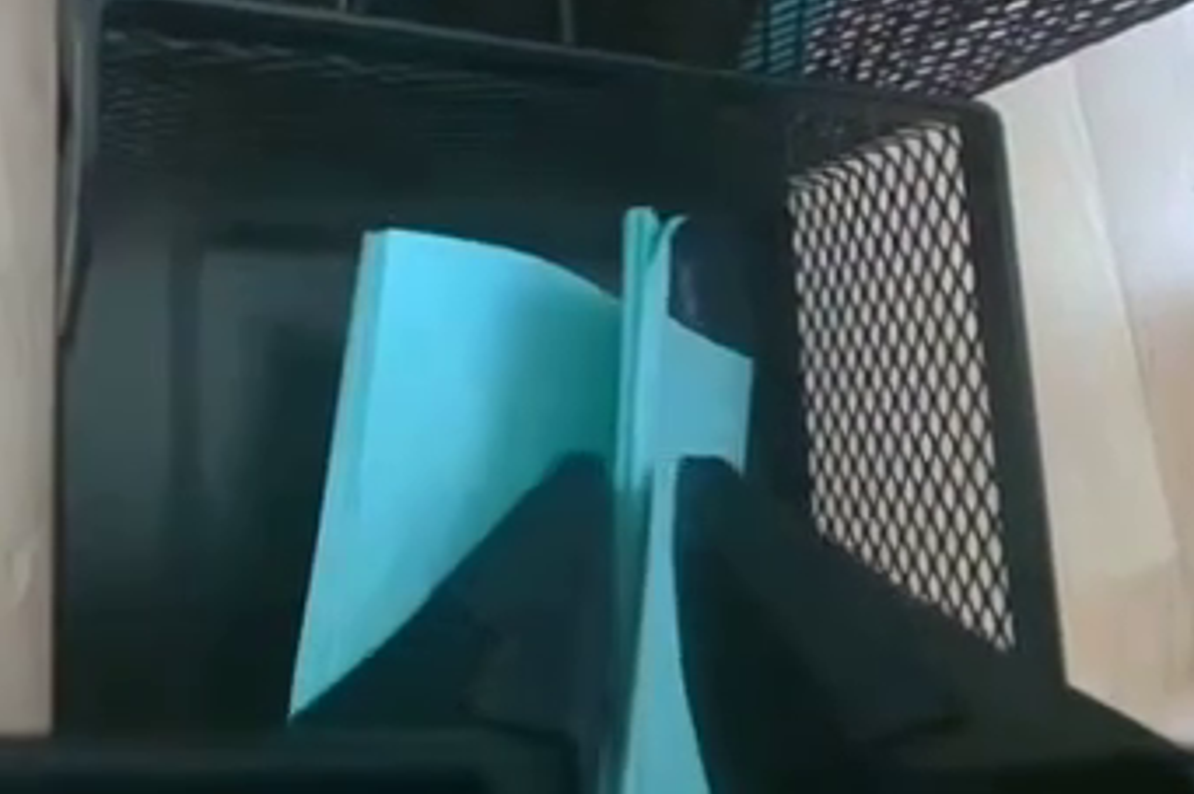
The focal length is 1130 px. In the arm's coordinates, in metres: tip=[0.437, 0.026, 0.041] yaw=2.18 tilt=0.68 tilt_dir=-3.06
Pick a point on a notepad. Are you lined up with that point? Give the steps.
Notepad: at (470, 463)
Where the gripper would land, going straight down: (483, 540)
Error right in the image ≈ -0.017 m
Error up in the image ≈ 0.006 m
Image right, in the arm's axes = (cos(yaw), sin(yaw)) = (cos(2.18), sin(2.18)) = (-0.572, 0.820)
Image up, in the arm's axes = (-sin(yaw), cos(yaw)) = (-0.820, -0.572)
Move = error right * image right + error up * image up = -0.017 * (-0.572, 0.820) + 0.006 * (-0.820, -0.572) = (0.005, -0.017) m
Target = tip + move = (0.437, 0.026) + (0.005, -0.017) = (0.442, 0.009) m
Distance to move = sqrt(0.005^2 + (-0.017)^2) = 0.018 m
Lined up (within 0.02 m)? 0.018 < 0.02, so yes
